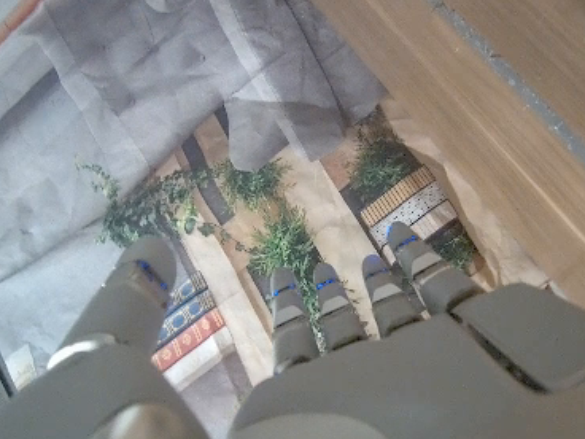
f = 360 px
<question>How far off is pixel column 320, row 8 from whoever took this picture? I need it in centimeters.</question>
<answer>The depth is 58.5 cm.</answer>
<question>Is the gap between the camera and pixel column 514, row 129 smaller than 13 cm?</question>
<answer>no</answer>
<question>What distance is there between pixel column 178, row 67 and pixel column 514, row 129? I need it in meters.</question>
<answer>~0.592 m</answer>
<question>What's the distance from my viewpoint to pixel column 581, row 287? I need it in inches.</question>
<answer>The depth is 14.1 in.</answer>
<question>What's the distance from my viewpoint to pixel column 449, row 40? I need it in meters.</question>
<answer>That's 0.301 m.</answer>
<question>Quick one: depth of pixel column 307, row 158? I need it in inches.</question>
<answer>That's 22.2 in.</answer>
